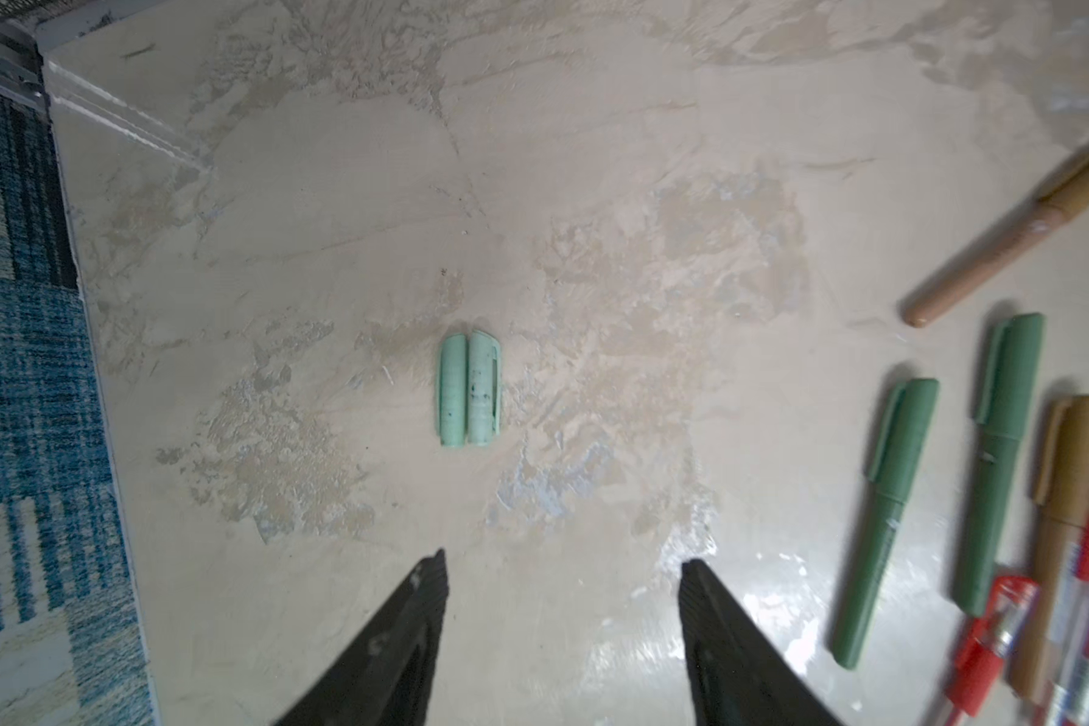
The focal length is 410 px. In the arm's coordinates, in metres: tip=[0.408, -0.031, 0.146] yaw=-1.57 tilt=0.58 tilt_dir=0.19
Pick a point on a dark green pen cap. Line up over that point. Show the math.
Dark green pen cap: pixel (1016, 338)
Where the gripper would land: (586, 476)
Offset right in the picture ≈ 0.207 m
Offset up in the picture ≈ 0.067 m
Picture right, in the arm's axes = (cos(yaw), sin(yaw)) = (cos(-1.57), sin(-1.57)) = (0.001, -1.000)
Picture up, in the arm's axes = (-sin(yaw), cos(yaw)) = (1.000, 0.001)
Move = offset right * picture right + offset up * picture up = 0.207 * (0.001, -1.000) + 0.067 * (1.000, 0.001) = (0.067, -0.207) m
Target = tip + move = (0.408, -0.031) + (0.067, -0.207) = (0.475, -0.238) m
Length of the move = sqrt(0.067^2 + (-0.207)^2) = 0.218 m
Lined up before the move (within 0.02 m)? 0.218 >= 0.02, so no
